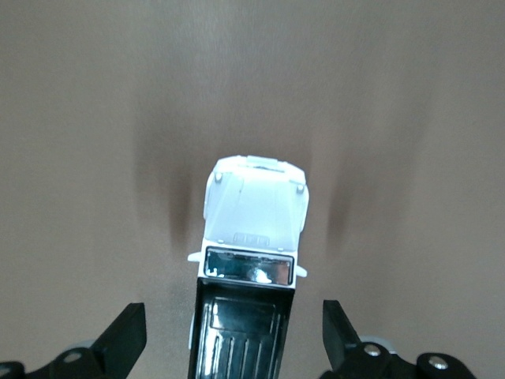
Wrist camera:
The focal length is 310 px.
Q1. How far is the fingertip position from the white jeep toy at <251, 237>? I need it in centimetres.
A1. 5.1

